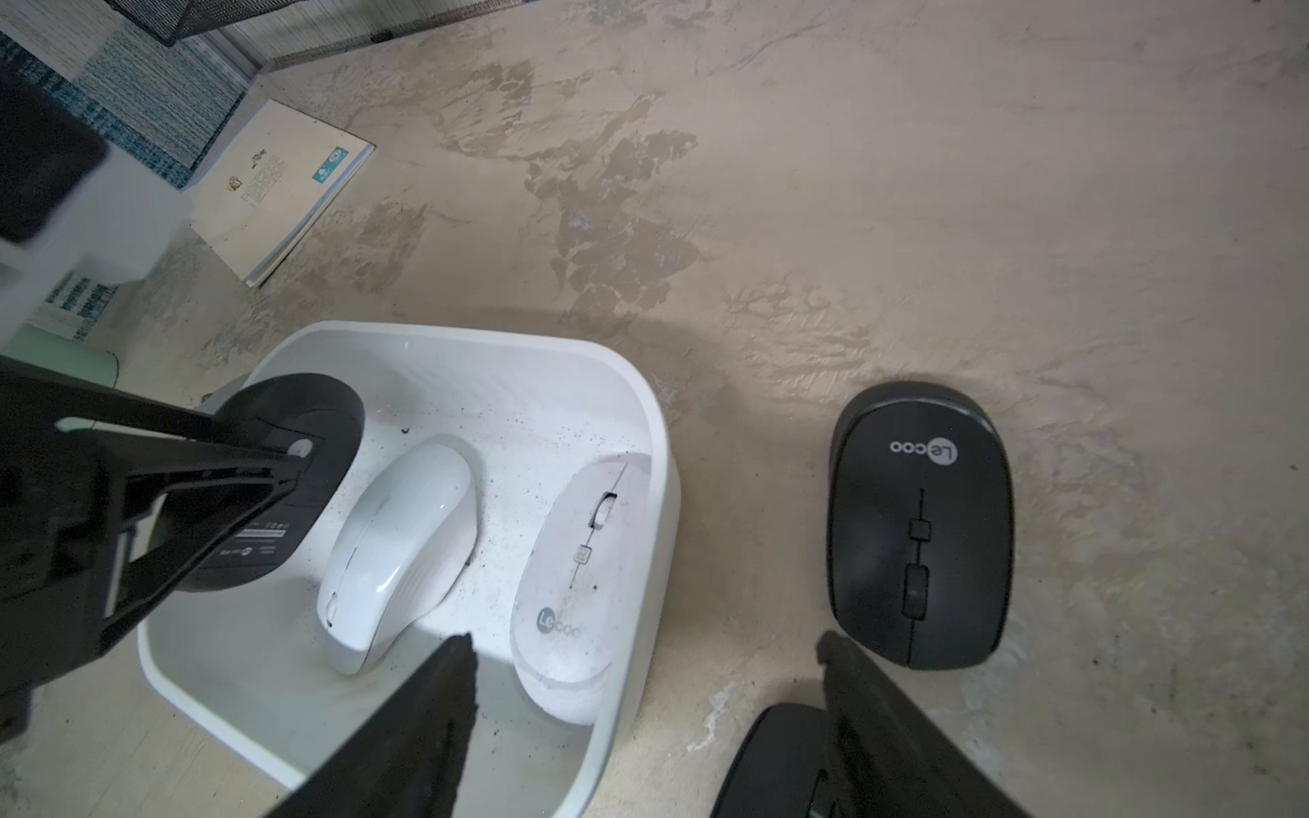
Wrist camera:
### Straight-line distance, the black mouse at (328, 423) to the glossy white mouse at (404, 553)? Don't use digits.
three inches

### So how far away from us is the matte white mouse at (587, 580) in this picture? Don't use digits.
seven inches

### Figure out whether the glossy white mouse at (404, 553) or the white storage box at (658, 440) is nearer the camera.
the white storage box

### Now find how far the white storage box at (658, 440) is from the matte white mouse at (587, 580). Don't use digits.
three inches

